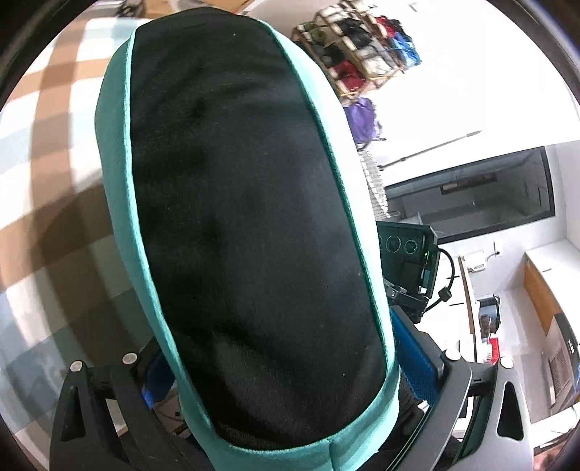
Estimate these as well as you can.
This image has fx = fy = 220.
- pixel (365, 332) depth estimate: 3.1 inches.
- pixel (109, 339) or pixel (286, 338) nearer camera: Pixel (286, 338).
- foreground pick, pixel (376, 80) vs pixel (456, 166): Pixel (376, 80).
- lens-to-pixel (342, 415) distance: 2.7 inches.
